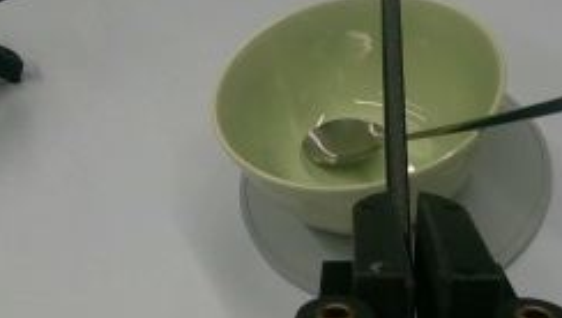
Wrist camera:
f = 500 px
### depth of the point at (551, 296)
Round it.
0.20 metres

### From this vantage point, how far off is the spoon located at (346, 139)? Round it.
0.26 metres

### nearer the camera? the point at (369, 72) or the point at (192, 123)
the point at (369, 72)

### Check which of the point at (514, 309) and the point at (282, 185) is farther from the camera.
the point at (282, 185)

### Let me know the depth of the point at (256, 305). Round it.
0.23 metres

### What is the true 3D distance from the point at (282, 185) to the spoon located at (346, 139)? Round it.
0.08 metres

